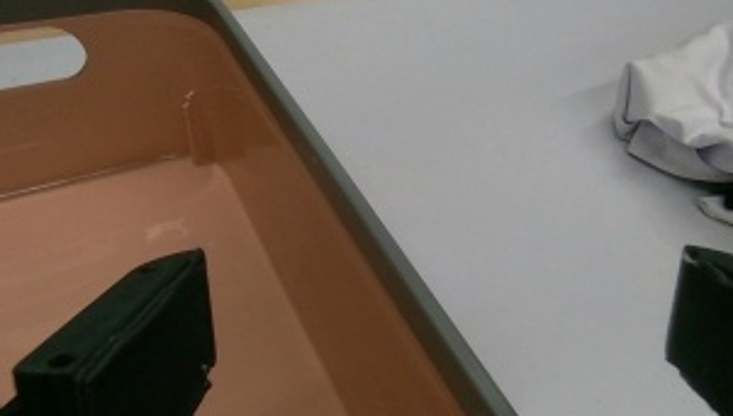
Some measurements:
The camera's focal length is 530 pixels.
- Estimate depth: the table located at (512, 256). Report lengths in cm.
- about 24.9 centimetres
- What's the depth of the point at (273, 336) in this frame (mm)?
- about 207 millimetres
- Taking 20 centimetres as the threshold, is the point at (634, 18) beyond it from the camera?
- yes
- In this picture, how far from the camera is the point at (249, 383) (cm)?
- about 19.4 centimetres
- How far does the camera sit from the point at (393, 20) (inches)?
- about 16.1 inches
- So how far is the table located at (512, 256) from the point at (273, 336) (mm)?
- about 117 millimetres
